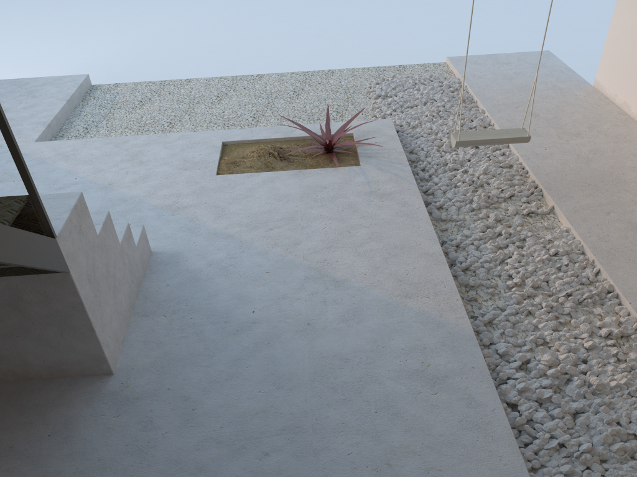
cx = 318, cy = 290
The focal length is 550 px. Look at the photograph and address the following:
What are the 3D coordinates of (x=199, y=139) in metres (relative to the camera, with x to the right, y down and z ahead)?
(-0.93, -1.18, 4.30)

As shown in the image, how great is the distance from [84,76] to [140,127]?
1.36 metres

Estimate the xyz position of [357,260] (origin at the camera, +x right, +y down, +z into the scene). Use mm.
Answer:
(213, -163, 3004)

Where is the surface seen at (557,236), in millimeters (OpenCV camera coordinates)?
(1424, -319, 3278)

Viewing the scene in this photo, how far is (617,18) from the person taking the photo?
4496 millimetres

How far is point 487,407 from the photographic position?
2213 millimetres

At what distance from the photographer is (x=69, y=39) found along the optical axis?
9476mm

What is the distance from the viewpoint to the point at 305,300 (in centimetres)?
277

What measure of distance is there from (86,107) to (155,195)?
2.24 meters

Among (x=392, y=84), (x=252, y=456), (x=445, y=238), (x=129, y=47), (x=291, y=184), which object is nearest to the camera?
(x=252, y=456)

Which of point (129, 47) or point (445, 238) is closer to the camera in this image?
point (445, 238)

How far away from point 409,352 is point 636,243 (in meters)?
1.63

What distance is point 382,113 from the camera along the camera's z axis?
4712 mm

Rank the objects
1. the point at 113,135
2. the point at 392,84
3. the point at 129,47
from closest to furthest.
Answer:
the point at 113,135
the point at 392,84
the point at 129,47

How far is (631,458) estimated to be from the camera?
213cm

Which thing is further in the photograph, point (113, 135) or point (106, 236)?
point (113, 135)

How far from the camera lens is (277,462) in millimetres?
2063

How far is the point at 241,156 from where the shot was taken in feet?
13.2

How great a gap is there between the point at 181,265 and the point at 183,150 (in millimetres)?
1477

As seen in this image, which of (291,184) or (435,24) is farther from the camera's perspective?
(435,24)

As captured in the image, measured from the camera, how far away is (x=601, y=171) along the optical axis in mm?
3755

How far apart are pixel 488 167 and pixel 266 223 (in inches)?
66.8

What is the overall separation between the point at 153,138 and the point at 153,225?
1303mm
